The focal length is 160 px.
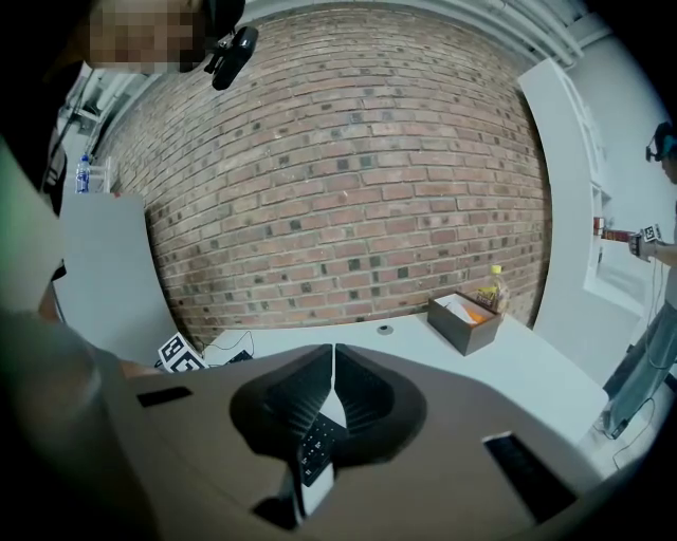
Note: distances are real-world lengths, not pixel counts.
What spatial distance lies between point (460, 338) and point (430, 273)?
0.924 feet

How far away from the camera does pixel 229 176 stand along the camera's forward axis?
1.615ft

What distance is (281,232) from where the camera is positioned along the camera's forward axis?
1.787 feet

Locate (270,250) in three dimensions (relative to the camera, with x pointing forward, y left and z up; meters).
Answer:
(0.561, 0.250, 0.057)

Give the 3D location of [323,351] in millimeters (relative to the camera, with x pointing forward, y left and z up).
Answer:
(96, 10, -55)

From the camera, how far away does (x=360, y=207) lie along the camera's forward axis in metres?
0.522

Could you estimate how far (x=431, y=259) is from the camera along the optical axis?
55.8 cm

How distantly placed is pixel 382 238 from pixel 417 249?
142mm

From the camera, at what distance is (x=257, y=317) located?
24.81 inches

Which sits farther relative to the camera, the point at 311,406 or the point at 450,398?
the point at 311,406

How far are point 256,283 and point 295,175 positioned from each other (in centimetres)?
43.1

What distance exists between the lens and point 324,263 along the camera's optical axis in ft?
1.871

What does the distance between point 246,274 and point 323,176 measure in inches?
18.31

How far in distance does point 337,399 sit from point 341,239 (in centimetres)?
47.0

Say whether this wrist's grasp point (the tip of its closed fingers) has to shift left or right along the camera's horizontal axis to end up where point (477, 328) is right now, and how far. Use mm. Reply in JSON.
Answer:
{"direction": "right", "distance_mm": 356}

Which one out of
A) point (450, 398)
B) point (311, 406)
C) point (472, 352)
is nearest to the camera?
point (450, 398)

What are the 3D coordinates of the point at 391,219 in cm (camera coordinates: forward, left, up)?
(52.8, -18.7, 16.4)

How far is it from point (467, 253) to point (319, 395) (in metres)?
0.722

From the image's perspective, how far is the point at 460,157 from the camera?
45.7 centimetres

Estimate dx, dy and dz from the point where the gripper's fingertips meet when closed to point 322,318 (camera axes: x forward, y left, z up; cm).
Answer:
(51.8, 5.8, -15.9)

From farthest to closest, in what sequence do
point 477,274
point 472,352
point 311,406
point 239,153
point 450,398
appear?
point 477,274 > point 239,153 > point 472,352 > point 311,406 > point 450,398

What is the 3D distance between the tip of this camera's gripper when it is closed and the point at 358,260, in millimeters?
471

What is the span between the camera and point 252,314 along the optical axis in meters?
0.628

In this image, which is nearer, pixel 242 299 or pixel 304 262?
pixel 304 262

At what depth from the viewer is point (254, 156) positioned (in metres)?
0.476

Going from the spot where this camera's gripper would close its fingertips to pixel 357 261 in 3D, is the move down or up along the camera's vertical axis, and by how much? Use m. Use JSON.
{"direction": "up", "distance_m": 0.070}
